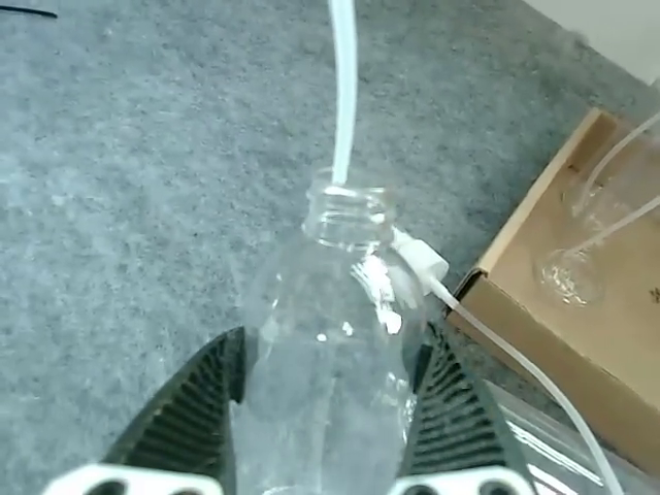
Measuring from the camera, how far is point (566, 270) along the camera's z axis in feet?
0.791

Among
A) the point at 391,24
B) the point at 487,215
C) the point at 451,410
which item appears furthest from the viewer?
the point at 391,24

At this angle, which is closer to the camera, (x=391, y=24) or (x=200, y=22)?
(x=200, y=22)

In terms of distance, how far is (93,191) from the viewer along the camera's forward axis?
0.219 m

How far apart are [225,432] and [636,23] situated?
0.412 m

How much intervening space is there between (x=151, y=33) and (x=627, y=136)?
27.8 cm

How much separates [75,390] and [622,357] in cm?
23.3

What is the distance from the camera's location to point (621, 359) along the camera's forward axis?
0.217 metres

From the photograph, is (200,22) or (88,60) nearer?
(88,60)

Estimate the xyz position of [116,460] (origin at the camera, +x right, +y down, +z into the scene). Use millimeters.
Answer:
(-35, 33, 73)

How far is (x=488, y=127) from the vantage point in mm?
298

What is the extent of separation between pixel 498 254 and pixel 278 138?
0.137 m

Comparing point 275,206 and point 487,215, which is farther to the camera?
point 487,215

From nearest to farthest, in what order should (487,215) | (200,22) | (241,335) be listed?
(241,335) < (487,215) < (200,22)

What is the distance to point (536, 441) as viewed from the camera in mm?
189

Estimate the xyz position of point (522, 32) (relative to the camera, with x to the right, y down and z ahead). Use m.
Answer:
(0.145, -0.172, 0.373)

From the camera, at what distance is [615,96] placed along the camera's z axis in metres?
0.346

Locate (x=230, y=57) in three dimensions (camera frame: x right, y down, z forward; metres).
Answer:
(-0.069, -0.120, 0.292)

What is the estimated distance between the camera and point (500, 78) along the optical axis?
13.05 inches

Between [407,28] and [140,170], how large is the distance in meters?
0.226

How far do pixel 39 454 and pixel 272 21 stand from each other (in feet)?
0.936

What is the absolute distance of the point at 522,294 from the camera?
0.227 m

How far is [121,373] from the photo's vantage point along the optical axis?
0.175 metres
